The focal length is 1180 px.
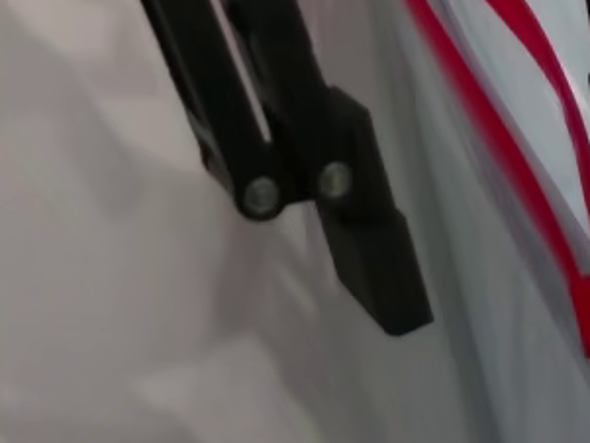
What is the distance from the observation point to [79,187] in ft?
0.767

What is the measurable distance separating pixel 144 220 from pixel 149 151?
15 mm

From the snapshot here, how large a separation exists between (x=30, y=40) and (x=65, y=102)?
0.014 metres

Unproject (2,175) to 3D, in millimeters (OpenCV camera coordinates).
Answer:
(-54, -9, 226)

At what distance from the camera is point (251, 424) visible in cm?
23.5

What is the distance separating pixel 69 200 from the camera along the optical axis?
232 millimetres

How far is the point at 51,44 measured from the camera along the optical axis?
242 mm

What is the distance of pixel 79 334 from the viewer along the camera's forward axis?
0.729 ft

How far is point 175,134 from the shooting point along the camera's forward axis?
250 millimetres

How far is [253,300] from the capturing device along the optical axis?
24.6 cm

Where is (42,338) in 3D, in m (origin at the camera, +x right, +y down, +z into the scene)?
(-0.045, 0.021, 0.219)

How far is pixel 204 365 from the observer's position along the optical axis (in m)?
0.234

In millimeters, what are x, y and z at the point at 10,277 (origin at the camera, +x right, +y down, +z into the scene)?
(-51, 10, 219)

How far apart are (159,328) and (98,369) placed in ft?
0.050

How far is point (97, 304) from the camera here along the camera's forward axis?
8.92 inches
